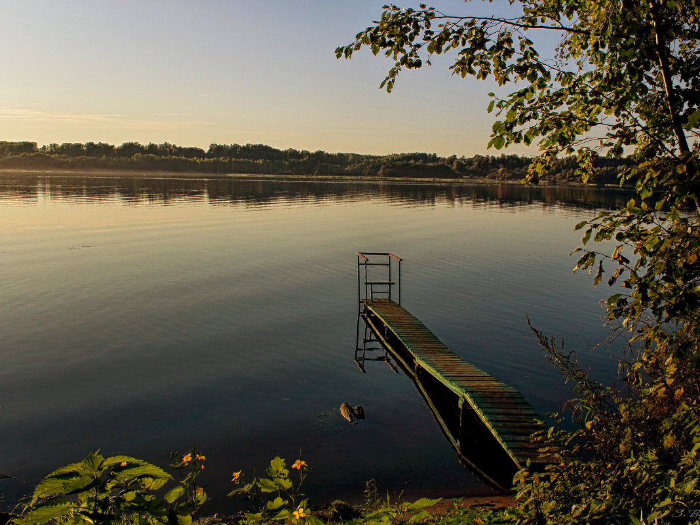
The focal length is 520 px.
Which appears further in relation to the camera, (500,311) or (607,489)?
(500,311)

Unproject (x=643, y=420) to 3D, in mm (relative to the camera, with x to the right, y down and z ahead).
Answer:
(3102, 1667, 5438)

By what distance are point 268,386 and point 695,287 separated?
44.0 feet

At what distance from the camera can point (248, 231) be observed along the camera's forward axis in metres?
49.3

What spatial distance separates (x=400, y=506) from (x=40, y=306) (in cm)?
2312

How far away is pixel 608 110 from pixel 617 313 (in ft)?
7.70

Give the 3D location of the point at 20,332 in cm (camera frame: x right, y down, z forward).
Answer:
(-1250, 266, 1999)

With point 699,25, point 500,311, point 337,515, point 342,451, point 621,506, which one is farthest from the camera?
point 500,311

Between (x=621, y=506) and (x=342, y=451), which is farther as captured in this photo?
(x=342, y=451)

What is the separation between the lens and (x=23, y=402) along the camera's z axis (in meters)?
14.7

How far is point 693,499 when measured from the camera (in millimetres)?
4235

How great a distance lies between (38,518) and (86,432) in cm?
1056

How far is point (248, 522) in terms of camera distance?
195 inches

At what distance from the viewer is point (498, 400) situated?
12508 mm

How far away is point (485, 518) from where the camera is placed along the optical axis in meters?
6.96

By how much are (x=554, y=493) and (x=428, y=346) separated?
12.1 metres

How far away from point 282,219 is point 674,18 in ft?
181

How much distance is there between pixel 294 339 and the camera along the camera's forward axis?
20.5m

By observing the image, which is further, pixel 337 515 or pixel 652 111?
pixel 337 515

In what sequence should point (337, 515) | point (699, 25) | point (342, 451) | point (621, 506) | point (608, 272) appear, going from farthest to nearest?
point (608, 272) → point (342, 451) → point (337, 515) → point (699, 25) → point (621, 506)

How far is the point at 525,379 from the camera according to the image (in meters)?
16.8

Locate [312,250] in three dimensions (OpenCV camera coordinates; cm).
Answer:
(-288, -90, 3990)

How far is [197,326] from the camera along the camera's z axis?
21.5 m
